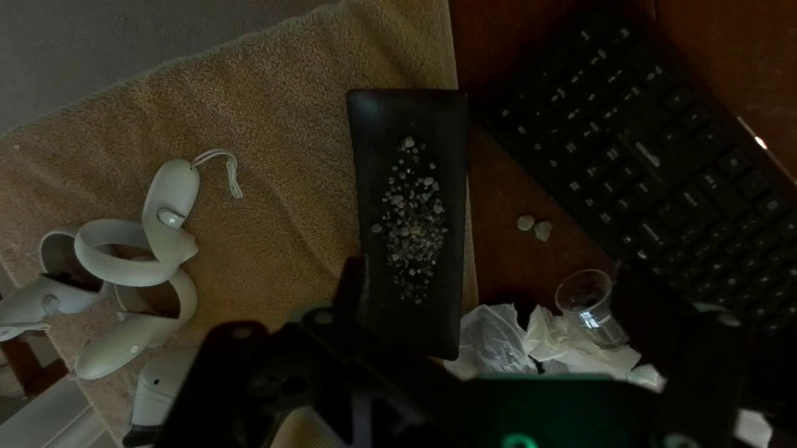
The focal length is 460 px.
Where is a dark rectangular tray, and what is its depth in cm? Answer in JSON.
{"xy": [407, 114], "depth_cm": 37.8}
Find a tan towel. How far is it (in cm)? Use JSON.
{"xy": [286, 186], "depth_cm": 44.2}
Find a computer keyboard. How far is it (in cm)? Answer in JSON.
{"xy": [648, 156], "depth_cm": 35.7}
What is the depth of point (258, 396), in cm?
10.0
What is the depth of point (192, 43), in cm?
43.8
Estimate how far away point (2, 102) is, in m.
0.532
